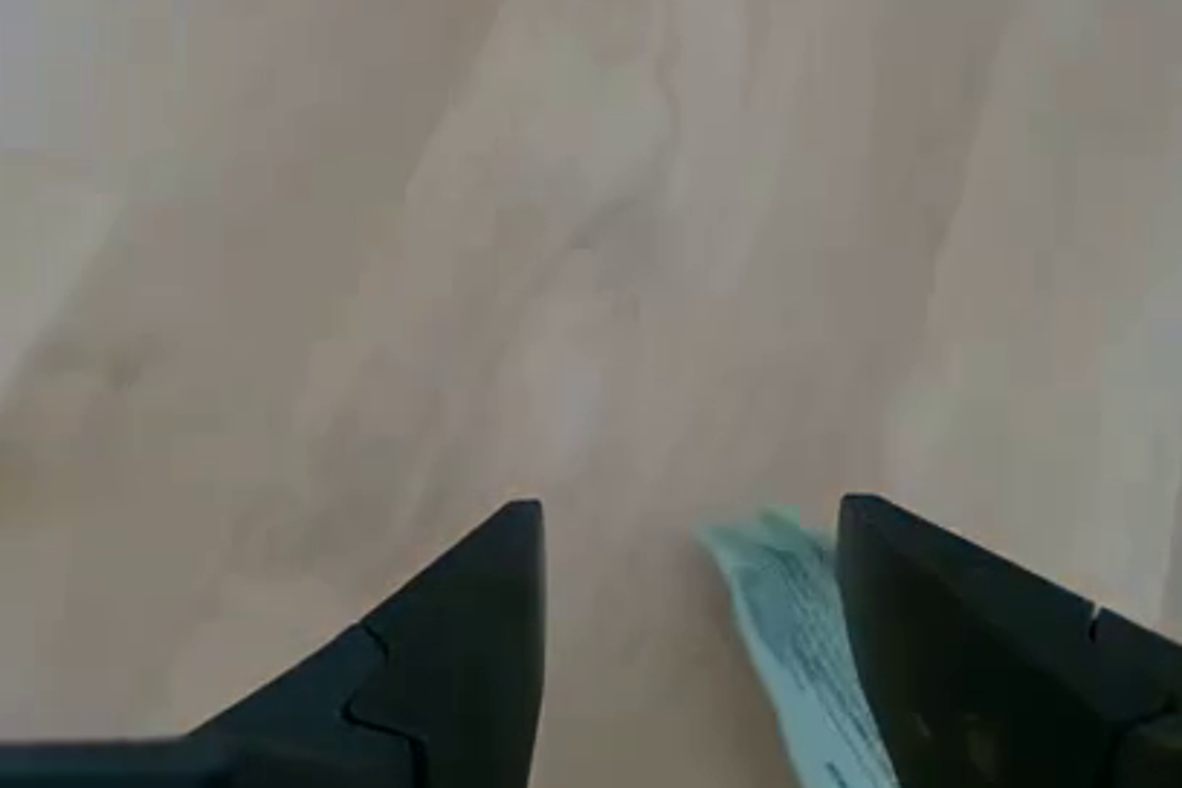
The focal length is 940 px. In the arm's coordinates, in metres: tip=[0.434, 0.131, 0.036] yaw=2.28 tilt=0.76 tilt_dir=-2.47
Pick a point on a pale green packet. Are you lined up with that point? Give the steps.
Pale green packet: at (809, 676)
Where the gripper would land if it went straight down: (655, 591)
Error right in the image ≈ 0.023 m
Error up in the image ≈ -0.013 m
Image right, in the arm's axes = (cos(yaw), sin(yaw)) = (cos(2.28), sin(2.28)) = (-0.651, 0.759)
Image up, in the arm's axes = (-sin(yaw), cos(yaw)) = (-0.759, -0.651)
Move = error right × image right + error up × image up = 0.023 × (-0.651, 0.759) + (-0.013) × (-0.759, -0.651) = (-0.005, 0.026) m
Goal = tip + move = (0.434, 0.131) + (-0.005, 0.026) = (0.429, 0.157) m
Length of the move = √((-0.005)² + 0.026²) = 0.026 m
Lined up (within 0.02 m)? 0.026 ≥ 0.02, so no
